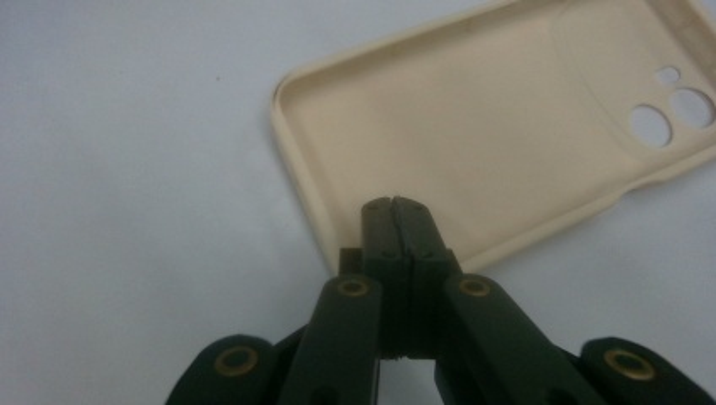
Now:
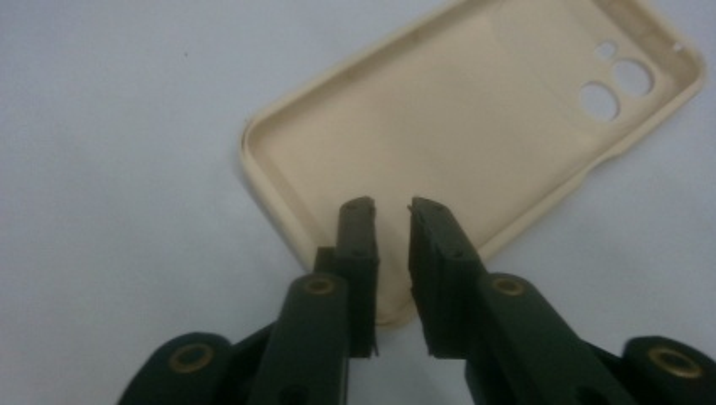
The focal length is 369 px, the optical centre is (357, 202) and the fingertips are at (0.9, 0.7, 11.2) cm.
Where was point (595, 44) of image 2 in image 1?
[657, 68]
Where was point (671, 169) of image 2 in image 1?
out of view
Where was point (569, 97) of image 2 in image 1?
[619, 115]
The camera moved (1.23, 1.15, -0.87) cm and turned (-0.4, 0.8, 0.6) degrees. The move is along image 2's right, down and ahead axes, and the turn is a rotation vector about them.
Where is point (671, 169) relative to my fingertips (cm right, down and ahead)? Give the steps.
In image 1: out of view, so can't triangulate
Estimated depth ≈ 14.3 cm
Right of the camera = (x - centre x) * depth / focal length = (671 - 357) * 14.3 / 369 = 12.2 cm
Down from the camera = (y - centre y) * depth / focal length = (169 - 202) * 14.3 / 369 = -1.3 cm
Offset = (right, down, depth) - fingertips = (12.2, -1.3, 14.3) - (0.9, 0.7, 11.2) = (11.3, -2.0, 3.1) cm
Would the fingertips close on that exact spot? no
